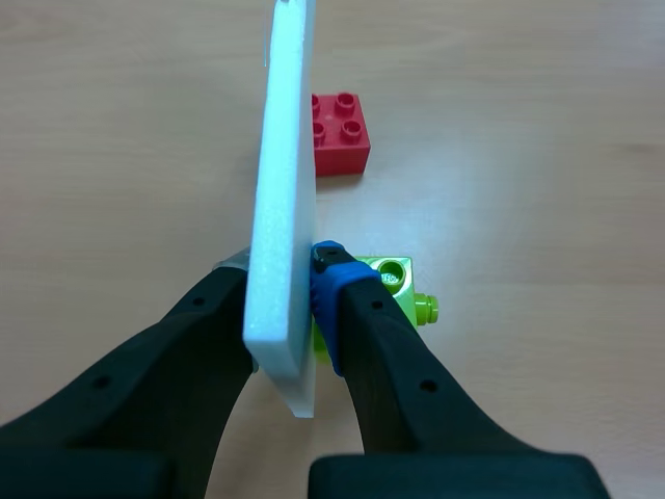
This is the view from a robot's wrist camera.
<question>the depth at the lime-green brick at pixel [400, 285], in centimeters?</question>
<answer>It's about 12.7 cm away.</answer>
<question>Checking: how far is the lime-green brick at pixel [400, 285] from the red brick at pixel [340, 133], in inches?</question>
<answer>It's about 3.3 in.</answer>
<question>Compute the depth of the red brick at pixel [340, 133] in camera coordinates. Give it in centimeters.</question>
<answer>Somewhere near 17.9 cm.</answer>
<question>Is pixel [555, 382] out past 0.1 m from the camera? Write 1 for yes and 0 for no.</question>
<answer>1</answer>
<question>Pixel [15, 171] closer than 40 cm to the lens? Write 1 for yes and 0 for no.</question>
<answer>1</answer>
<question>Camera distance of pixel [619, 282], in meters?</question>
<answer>It's about 0.188 m away.</answer>
